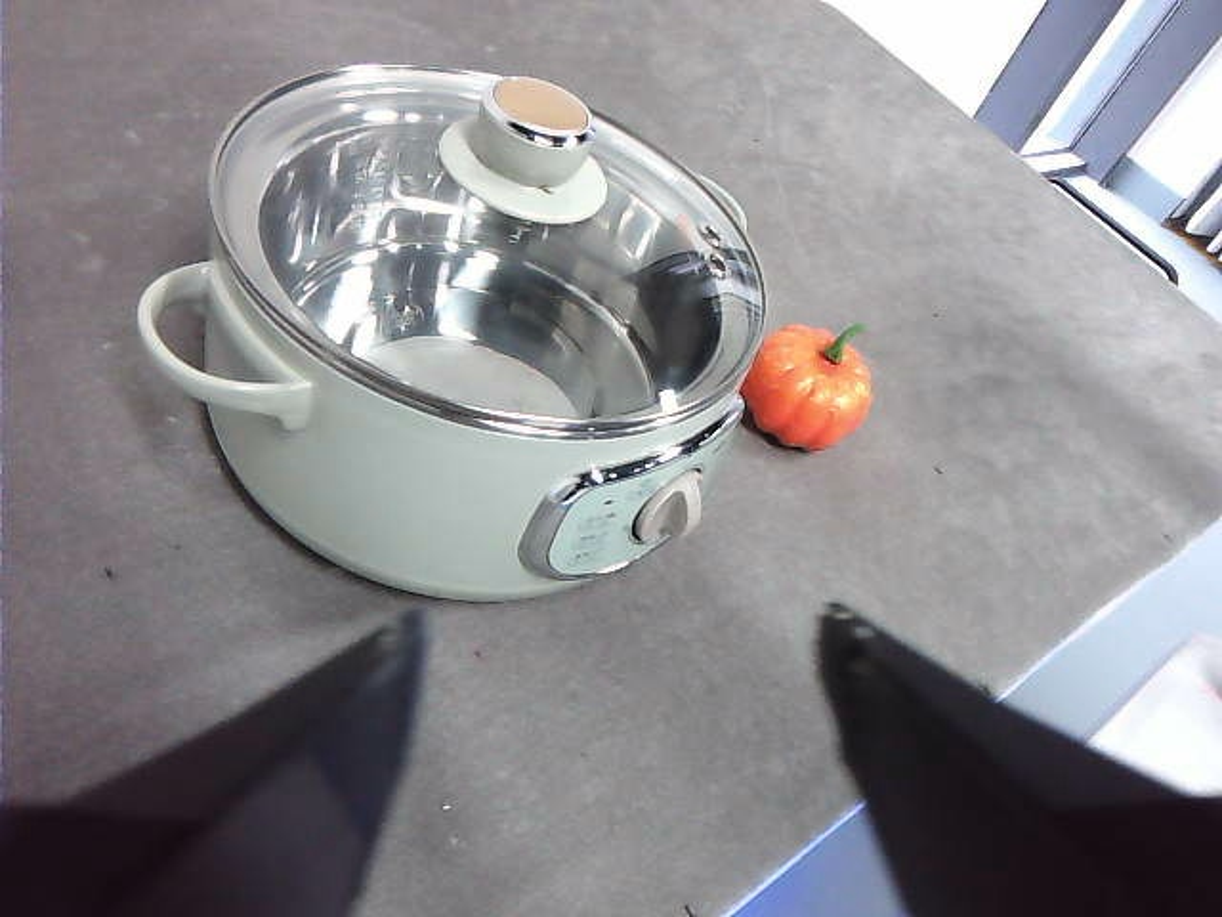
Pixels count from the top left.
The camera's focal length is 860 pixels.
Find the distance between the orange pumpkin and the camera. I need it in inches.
I'd estimate 20.7 inches.
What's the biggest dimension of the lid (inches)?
I'd say 9.3 inches.
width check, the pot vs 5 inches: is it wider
Yes.
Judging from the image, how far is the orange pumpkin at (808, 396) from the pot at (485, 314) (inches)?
Somewhere around 7.8 inches.
